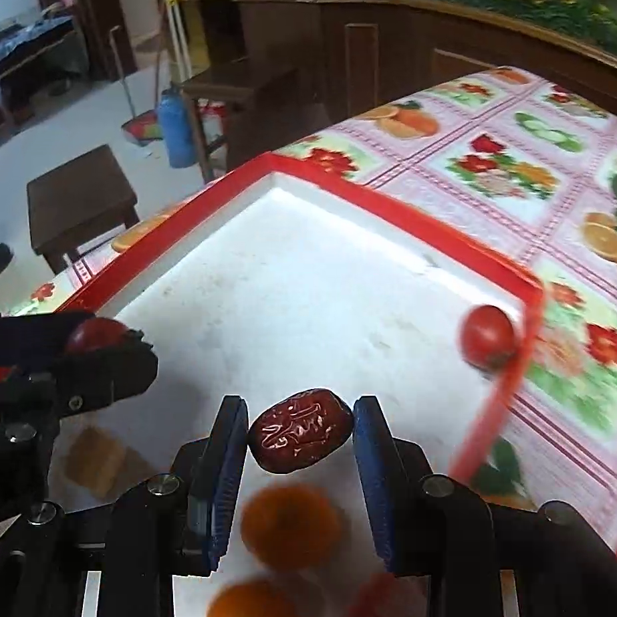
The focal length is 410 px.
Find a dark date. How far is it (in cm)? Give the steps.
Pixel: (303, 428)
Edges: (254, 457), (345, 405)
Span in the image = sqrt((345 - 254)^2 + (457 - 405)^2) = 105 px
Actual span ≈ 3.0 cm
Depth = focal length * actual span / span in the image = 410 * 3.0 / 105 = 11.7 cm
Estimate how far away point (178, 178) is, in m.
1.696
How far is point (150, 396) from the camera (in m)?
0.192
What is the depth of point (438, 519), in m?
0.070
